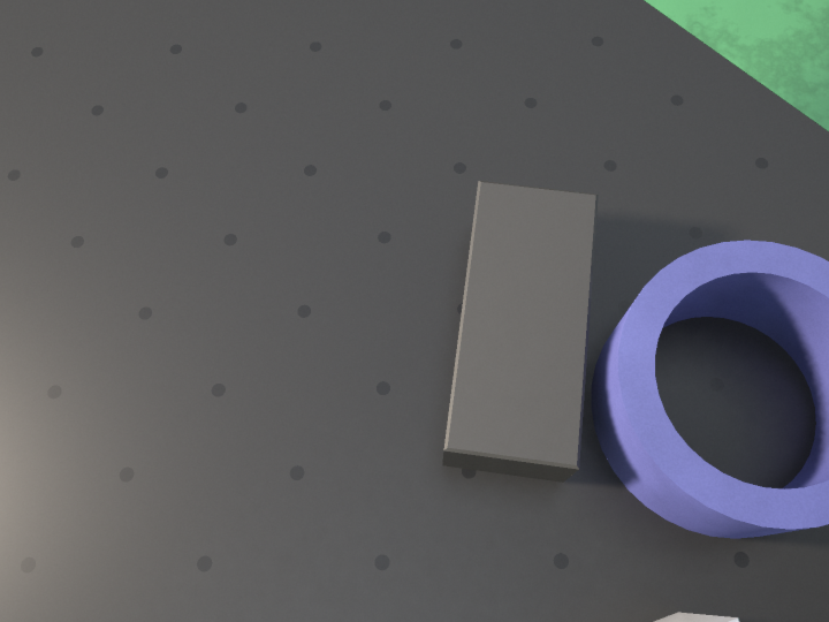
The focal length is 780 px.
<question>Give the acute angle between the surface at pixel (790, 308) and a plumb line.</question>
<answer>0°</answer>
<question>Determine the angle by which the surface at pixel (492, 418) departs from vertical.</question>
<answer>90°</answer>
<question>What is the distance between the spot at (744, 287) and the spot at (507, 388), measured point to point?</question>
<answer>9.8 cm</answer>
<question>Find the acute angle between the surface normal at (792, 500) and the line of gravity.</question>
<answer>0°</answer>
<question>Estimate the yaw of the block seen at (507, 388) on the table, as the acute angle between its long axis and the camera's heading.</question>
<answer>11°</answer>
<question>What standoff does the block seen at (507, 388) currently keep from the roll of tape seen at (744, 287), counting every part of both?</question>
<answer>0.8 cm</answer>
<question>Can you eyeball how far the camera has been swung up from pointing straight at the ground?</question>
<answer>20°</answer>
